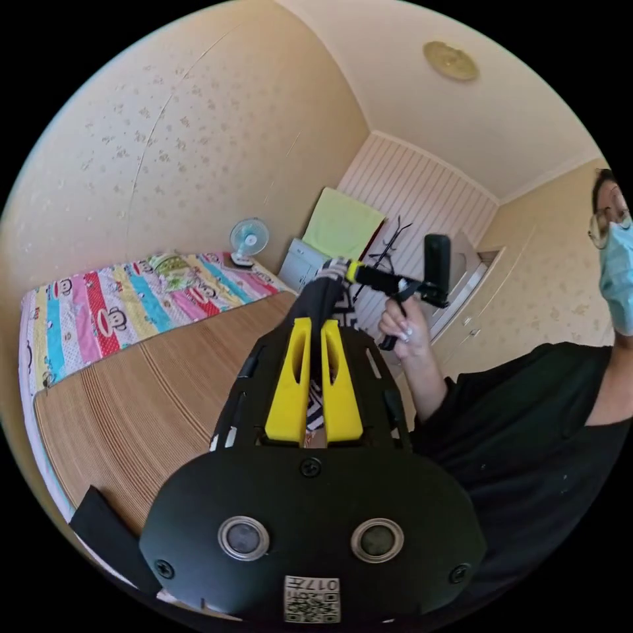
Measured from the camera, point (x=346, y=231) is 2.38 metres away.
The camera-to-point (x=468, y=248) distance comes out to 1.82 metres.
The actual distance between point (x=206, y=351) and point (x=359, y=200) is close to 2.82 metres.
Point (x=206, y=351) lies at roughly 0.82 metres from the camera.
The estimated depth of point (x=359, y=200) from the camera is 2.42 metres.
